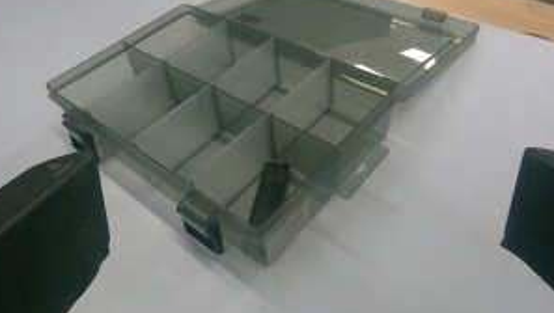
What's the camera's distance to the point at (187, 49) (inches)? 12 inches.
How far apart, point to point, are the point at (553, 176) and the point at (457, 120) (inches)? 8 inches.
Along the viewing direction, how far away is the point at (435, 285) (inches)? 8 inches.
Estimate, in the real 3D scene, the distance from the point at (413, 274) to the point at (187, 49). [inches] 8 inches.
